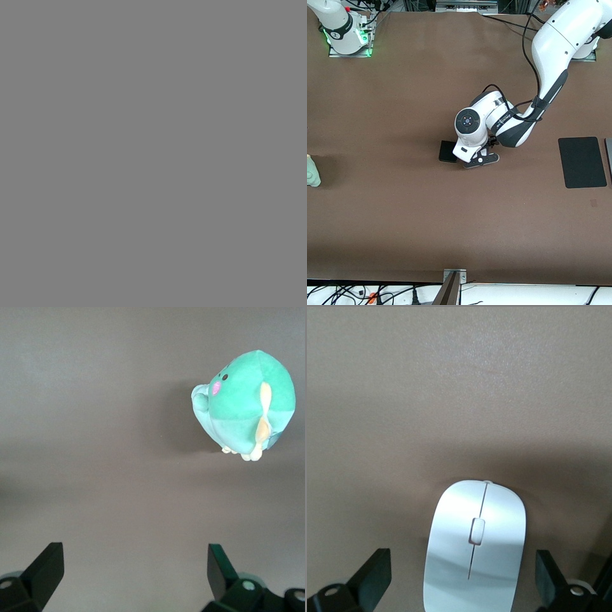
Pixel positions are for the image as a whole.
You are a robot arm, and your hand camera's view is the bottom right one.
**How far left/right must the TCP travel to sit in line with the mouse at pixel (475, 546)?**
right: 8 mm

**Looking through the wrist camera, do I go up or down to face the mouse at pixel (475, 546) head-on?**
up

**How far from the camera would you say the mouse at pixel (475, 546) is?**
150 mm

